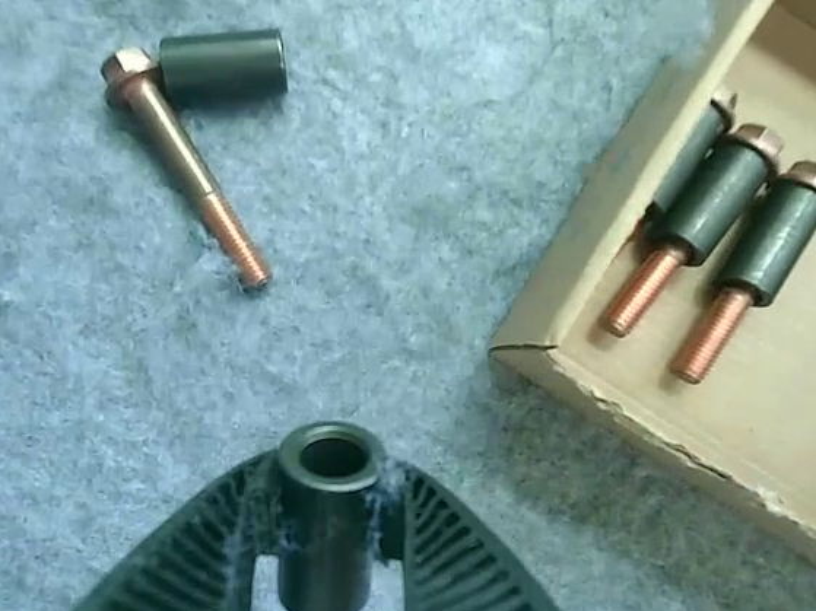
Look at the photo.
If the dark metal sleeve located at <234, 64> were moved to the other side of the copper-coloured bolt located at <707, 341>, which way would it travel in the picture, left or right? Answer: Right
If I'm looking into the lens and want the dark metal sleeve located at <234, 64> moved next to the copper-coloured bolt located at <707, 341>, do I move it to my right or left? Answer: Left
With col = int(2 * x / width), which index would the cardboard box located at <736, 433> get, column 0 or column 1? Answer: Column 1
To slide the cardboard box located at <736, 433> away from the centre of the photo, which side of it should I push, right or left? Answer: Left
